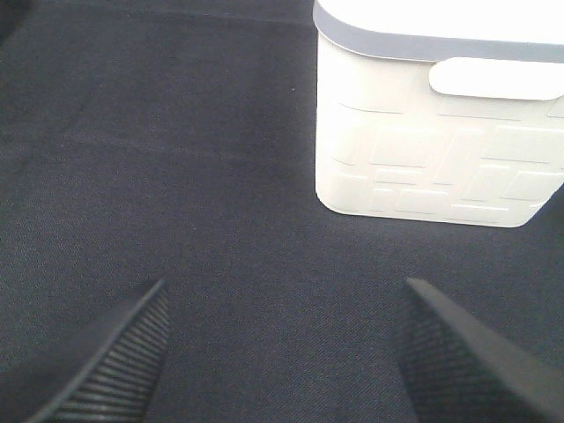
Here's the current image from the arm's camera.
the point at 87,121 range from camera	53.0 cm
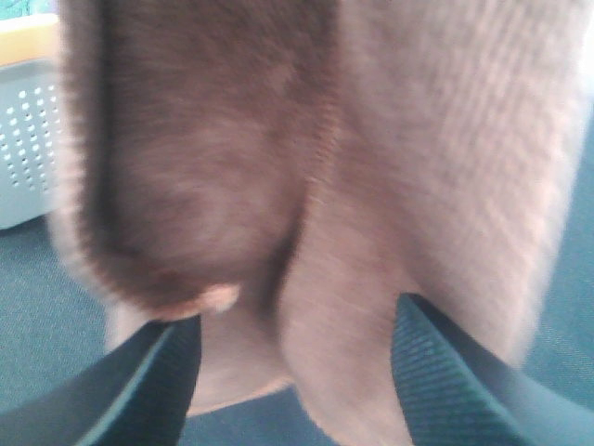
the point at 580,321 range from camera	50.4 cm
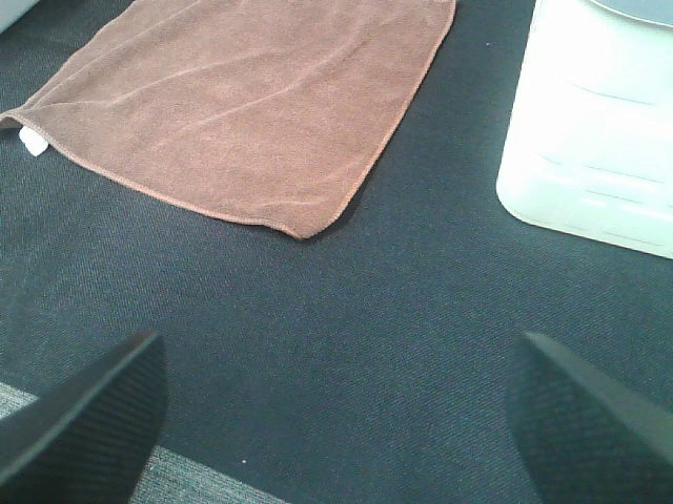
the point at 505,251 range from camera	40.1 cm
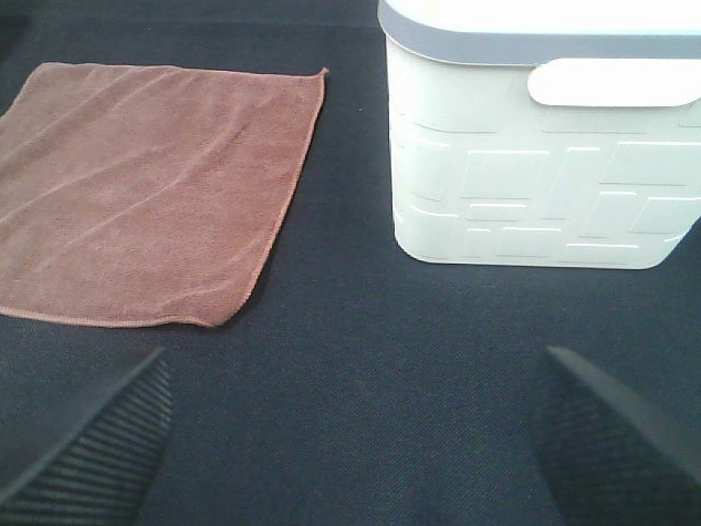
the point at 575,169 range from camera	35.0 cm
